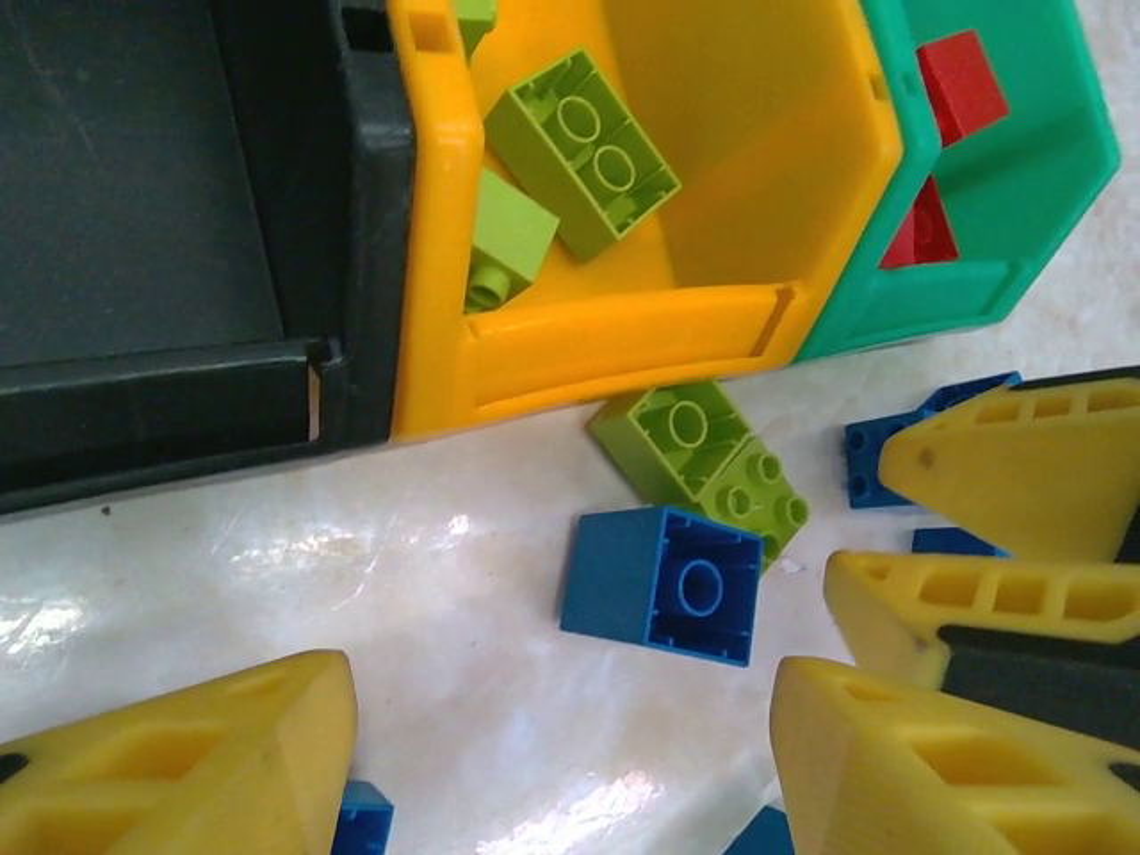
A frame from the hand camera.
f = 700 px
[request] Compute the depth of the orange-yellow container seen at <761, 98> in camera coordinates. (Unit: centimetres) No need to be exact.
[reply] Roughly 19 cm.
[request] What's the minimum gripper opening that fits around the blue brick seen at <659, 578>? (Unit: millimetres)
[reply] Roughly 32 mm.
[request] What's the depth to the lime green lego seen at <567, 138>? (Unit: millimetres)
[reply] Roughly 186 mm.
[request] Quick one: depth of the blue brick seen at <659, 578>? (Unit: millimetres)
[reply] Roughly 167 mm.
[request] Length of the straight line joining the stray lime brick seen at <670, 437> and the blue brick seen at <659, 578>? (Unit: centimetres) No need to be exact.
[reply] Roughly 4 cm.
